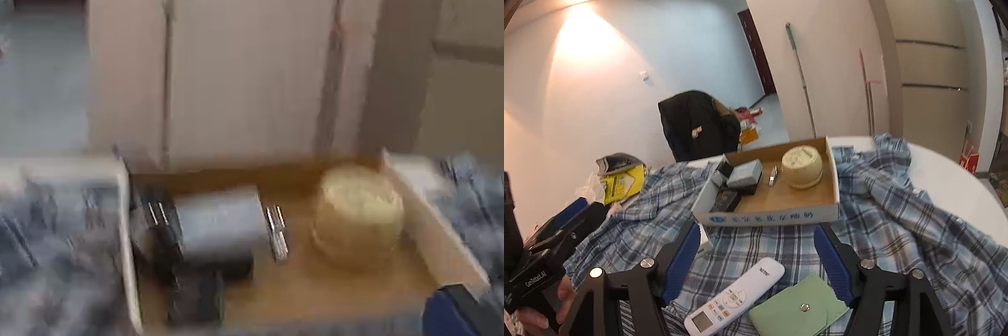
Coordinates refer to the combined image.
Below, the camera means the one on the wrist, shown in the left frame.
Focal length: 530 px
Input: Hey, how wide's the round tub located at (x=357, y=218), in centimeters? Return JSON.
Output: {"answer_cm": 7.5}
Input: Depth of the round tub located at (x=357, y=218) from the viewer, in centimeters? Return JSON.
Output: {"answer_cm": 37.6}
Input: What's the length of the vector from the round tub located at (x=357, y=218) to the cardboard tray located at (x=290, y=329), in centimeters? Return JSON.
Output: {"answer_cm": 11.8}
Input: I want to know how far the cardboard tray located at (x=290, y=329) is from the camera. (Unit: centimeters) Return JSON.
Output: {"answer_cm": 29.2}
